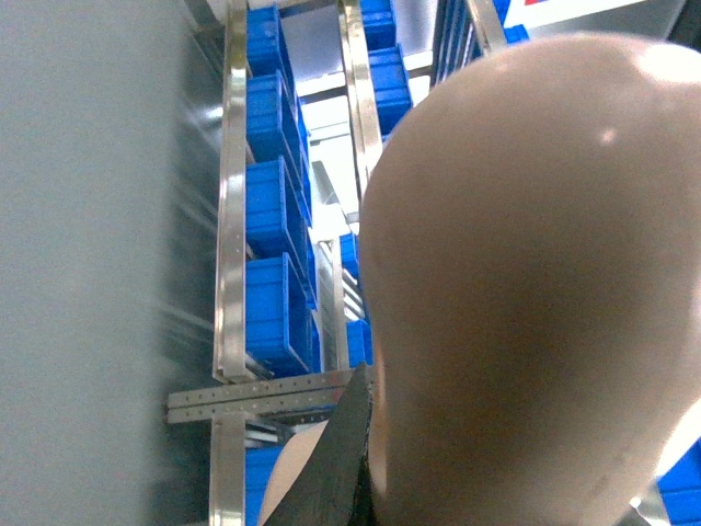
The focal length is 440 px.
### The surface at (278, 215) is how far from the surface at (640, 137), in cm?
A straight line from the surface at (640, 137) to the surface at (278, 215) would be 168.1 cm long.

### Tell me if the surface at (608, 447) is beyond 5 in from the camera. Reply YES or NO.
NO

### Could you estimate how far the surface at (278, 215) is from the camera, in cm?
Looking through the camera, the surface at (278, 215) is about 168.3 cm away.

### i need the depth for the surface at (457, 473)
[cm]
The surface at (457, 473) appears at a camera distance of 6.2 cm.

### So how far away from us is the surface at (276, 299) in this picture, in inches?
The range from the camera to the surface at (276, 299) is 60.7 in.

